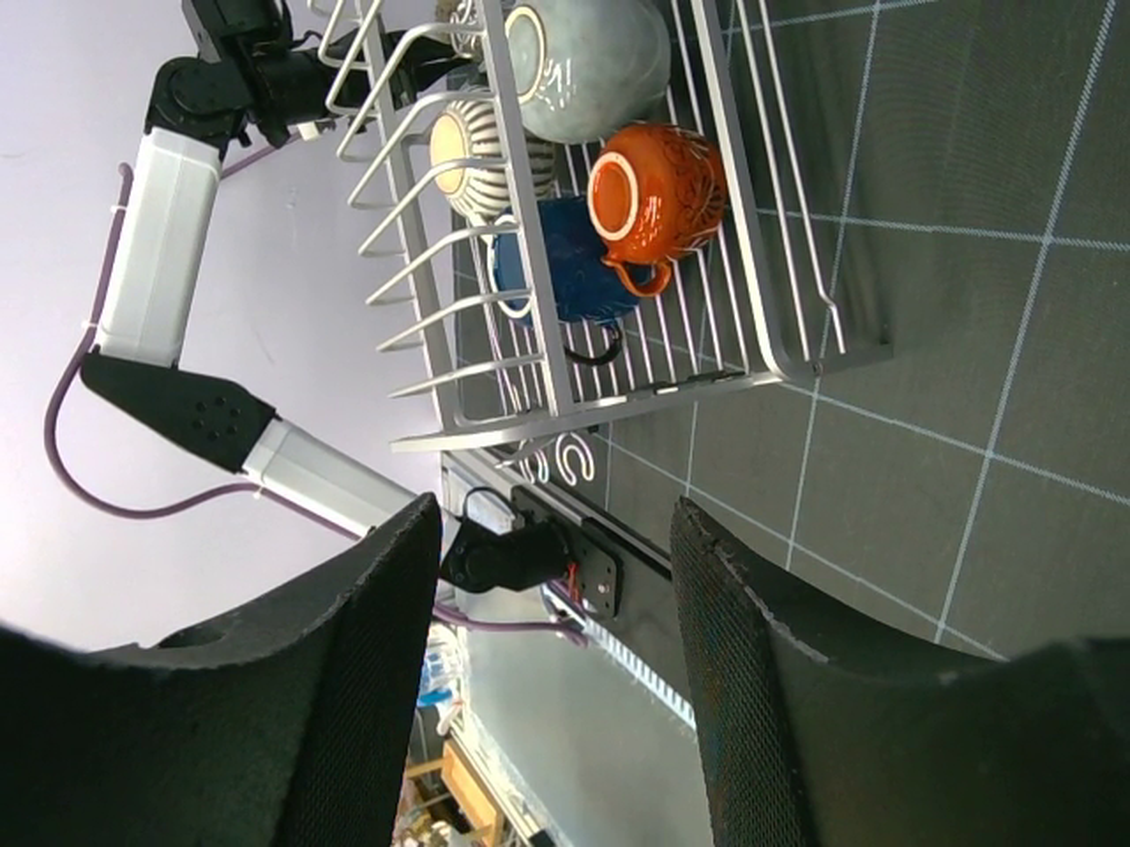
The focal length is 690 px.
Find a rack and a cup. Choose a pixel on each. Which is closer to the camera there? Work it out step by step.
Rack: pixel (770, 307), depth: about 34.6 cm
Cup: pixel (657, 184), depth: about 39.1 cm
Comparison: 34.6 < 39.1
Closer to the camera: rack
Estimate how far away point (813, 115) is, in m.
0.405
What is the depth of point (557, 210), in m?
0.465
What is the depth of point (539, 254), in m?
0.305
